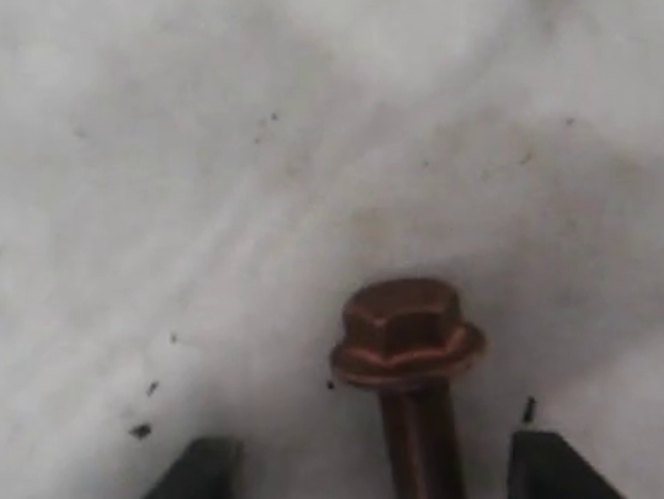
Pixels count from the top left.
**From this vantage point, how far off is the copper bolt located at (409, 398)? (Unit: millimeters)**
116 mm

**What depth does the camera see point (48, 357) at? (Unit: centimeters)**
11.6 cm

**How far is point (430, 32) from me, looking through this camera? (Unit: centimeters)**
12.0 cm

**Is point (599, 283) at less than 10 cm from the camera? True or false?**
false

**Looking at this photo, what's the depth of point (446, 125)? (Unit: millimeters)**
122 mm

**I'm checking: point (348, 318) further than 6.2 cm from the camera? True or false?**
true

